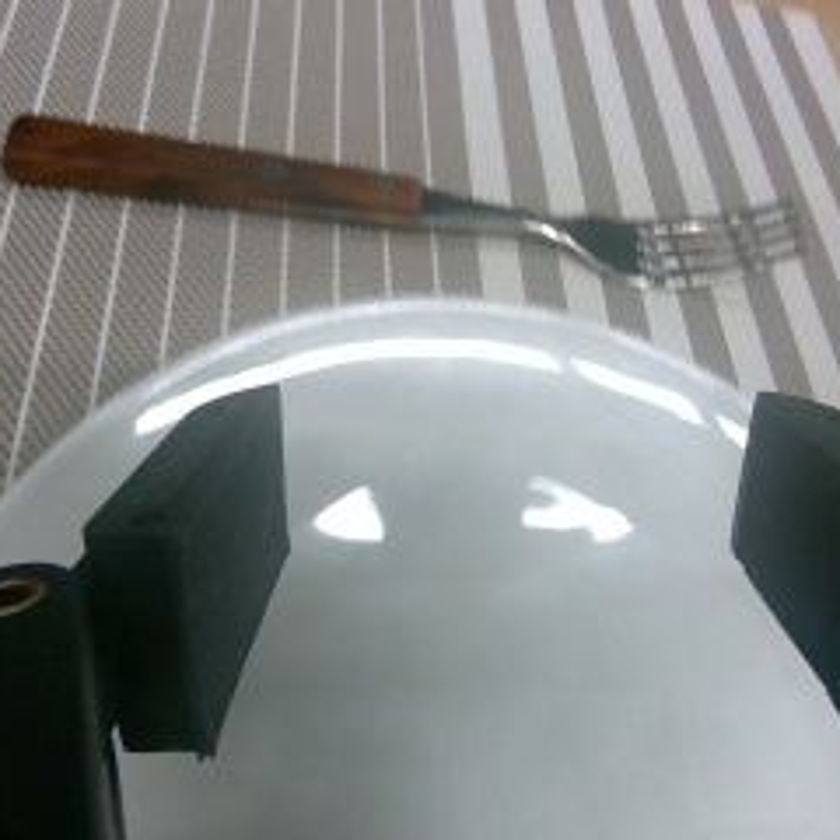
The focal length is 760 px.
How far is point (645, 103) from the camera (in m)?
0.251
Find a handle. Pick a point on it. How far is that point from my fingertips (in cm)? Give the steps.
Where the fingertips would meet: pixel (509, 470), depth ≈ 11.4 cm
Handle: pixel (61, 152), depth ≈ 18.4 cm
Ahead = object depth − fingertip depth = 18.4 − 11.4 = 7.0 cm
Right of the fingertips ≈ -10.3 cm
Down from the fingertips ≈ -7.3 cm
Total distance = √(ahead² + right² + down²) = √(7.0² + (-10.3)² + (-7.3)²) = 14.4 cm
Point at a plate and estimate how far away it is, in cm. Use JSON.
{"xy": [530, 673], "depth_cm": 15.1}
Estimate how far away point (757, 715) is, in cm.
15.6
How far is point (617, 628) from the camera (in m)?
0.159
